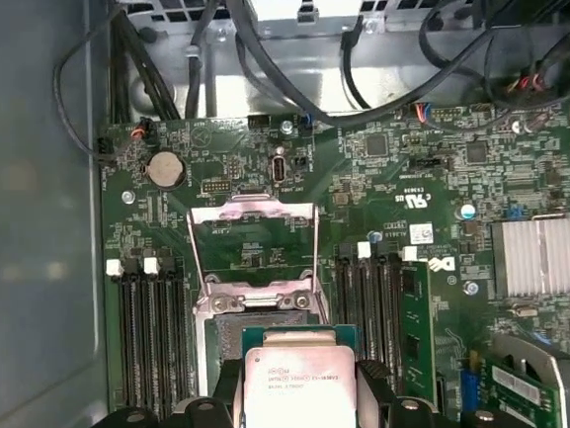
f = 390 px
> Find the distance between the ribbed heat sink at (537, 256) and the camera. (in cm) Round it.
22
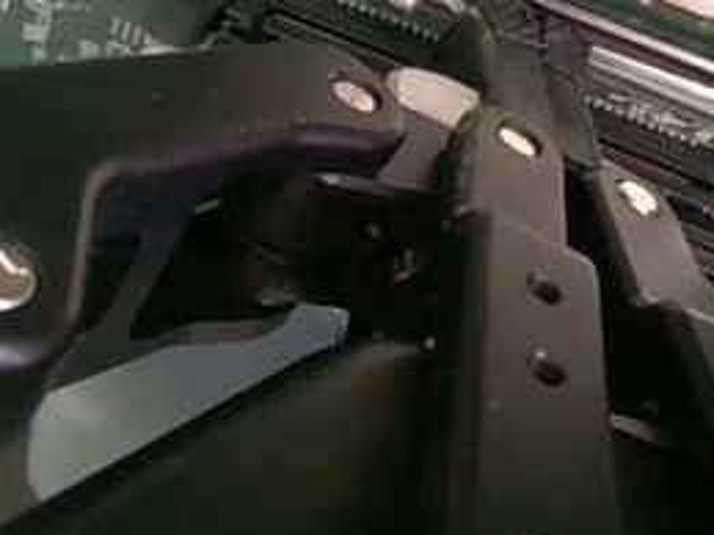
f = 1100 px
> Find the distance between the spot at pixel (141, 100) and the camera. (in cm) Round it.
9
